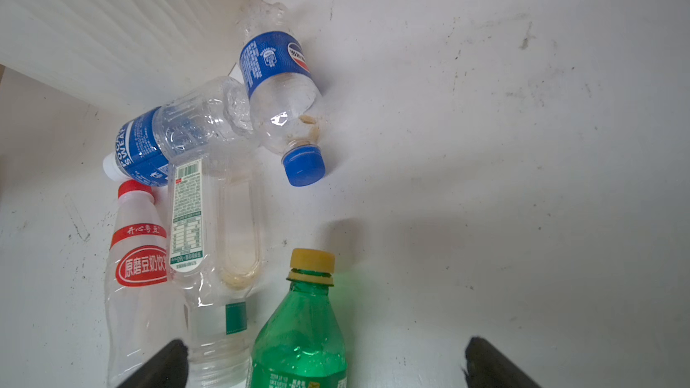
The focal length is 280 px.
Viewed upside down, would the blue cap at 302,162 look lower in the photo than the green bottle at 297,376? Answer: yes
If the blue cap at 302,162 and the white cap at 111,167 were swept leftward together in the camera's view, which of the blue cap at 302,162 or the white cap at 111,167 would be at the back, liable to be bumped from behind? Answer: the blue cap
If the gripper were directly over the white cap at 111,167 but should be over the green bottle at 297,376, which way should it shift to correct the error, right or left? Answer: right
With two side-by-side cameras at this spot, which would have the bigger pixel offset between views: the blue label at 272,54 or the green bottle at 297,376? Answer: the green bottle
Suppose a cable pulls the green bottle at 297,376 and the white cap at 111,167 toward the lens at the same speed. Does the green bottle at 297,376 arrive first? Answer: yes
